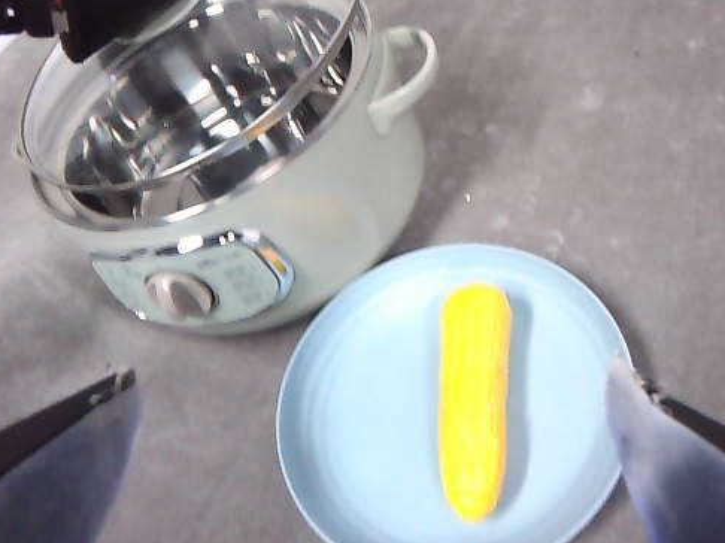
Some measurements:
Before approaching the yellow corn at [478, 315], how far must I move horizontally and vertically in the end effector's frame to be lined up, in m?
right by 0.056 m, then down by 0.094 m

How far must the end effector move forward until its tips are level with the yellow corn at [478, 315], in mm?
about 223 mm

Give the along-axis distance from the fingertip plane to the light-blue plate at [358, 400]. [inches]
about 9.2 in

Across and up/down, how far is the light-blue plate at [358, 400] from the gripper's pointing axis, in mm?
left by 12 mm, then down by 156 mm

